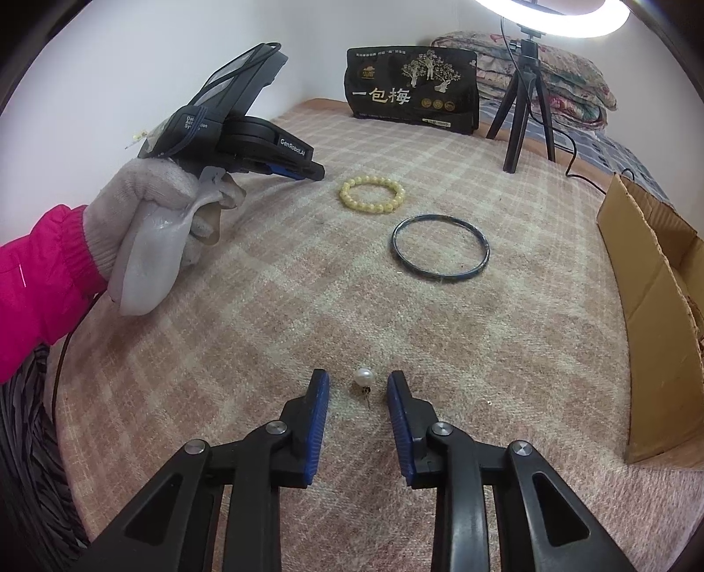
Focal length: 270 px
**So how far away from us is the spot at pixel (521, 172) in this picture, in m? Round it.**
The z-distance from the camera to the spot at pixel (521, 172) is 0.26 metres.

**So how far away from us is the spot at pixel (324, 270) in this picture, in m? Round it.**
The z-distance from the camera to the spot at pixel (324, 270) is 0.17 metres.

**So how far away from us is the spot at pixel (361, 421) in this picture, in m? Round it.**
The z-distance from the camera to the spot at pixel (361, 421) is 0.12 metres.

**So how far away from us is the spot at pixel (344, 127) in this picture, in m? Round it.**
The z-distance from the camera to the spot at pixel (344, 127) is 0.38 metres.

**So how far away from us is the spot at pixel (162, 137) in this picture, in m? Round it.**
The z-distance from the camera to the spot at pixel (162, 137) is 0.11 metres.

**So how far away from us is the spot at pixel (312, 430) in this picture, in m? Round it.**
The z-distance from the camera to the spot at pixel (312, 430) is 0.08 metres.

